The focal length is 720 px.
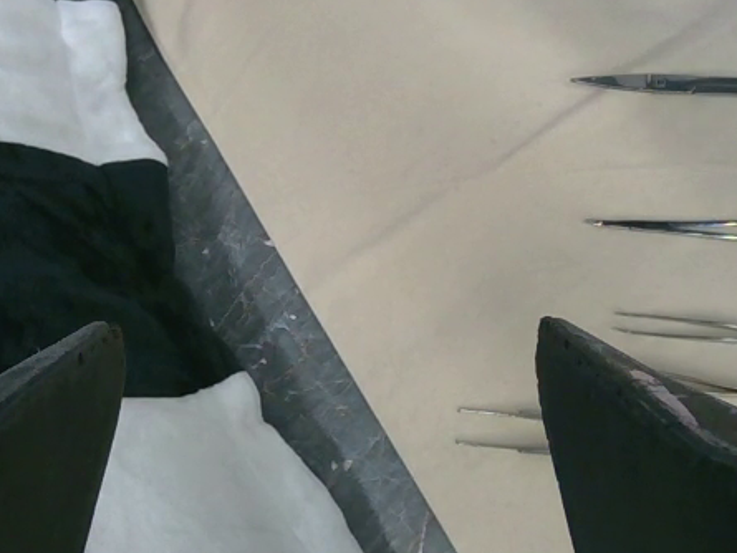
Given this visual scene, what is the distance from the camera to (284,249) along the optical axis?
0.438m

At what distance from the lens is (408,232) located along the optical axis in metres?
0.419

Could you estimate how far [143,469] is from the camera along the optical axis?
0.945ft

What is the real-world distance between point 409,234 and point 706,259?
0.513ft

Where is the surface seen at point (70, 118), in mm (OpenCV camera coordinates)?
(-171, -91, 399)

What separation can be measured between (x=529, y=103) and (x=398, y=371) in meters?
0.173

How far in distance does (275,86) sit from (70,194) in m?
0.167

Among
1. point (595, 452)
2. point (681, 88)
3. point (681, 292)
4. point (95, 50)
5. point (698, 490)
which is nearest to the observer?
point (698, 490)

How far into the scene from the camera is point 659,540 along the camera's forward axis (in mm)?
95

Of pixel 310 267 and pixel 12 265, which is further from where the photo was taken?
pixel 310 267

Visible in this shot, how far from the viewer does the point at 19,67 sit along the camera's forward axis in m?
0.384

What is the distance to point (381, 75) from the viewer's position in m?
0.450

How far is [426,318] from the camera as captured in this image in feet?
1.323

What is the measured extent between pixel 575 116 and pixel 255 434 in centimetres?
24.9

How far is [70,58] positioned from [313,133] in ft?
0.520

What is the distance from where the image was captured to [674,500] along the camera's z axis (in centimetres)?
9.1

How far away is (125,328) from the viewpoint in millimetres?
333

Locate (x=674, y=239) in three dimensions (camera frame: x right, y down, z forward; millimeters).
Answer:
(159, -20, 379)

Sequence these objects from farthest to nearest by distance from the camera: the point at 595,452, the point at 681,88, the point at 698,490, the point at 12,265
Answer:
1. the point at 681,88
2. the point at 12,265
3. the point at 595,452
4. the point at 698,490

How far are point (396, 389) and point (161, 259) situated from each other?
149mm

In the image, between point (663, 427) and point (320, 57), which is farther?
point (320, 57)

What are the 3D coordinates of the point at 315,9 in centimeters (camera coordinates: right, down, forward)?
(-3.6, -18.2, 47.7)

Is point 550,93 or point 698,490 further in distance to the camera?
point 550,93
